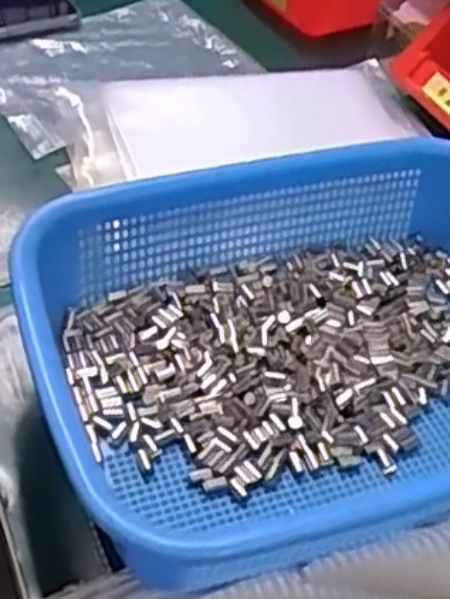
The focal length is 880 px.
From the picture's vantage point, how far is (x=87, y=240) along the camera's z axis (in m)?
0.46

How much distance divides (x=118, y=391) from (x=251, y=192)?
0.13 m

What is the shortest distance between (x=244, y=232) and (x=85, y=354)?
0.11 m

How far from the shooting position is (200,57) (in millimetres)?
689

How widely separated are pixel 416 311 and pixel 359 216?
65 millimetres

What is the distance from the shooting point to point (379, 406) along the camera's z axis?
0.46 m

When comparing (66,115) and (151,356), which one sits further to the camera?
(66,115)

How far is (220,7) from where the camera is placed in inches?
37.38

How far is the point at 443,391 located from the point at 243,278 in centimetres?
12.3

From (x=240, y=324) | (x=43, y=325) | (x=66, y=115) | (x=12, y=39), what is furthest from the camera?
(x=12, y=39)

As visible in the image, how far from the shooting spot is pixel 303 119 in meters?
0.64

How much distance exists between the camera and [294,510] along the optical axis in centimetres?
42.1

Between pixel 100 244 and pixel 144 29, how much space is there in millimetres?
311

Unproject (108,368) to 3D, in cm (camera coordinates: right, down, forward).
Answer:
(-5.9, 3.4, 45.2)

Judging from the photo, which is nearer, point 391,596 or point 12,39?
point 391,596

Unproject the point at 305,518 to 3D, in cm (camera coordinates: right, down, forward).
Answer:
(3.7, 10.0, 42.0)

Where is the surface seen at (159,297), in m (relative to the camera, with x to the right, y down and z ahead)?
(-0.036, -0.002, 0.483)

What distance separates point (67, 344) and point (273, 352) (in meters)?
0.11

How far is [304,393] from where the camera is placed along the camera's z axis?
45.3 cm

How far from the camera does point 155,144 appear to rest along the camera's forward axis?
58.1 cm

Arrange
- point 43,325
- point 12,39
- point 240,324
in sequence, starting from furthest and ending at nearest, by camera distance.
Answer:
1. point 12,39
2. point 240,324
3. point 43,325

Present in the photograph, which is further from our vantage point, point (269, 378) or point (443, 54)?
point (443, 54)

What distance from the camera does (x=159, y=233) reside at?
473 millimetres
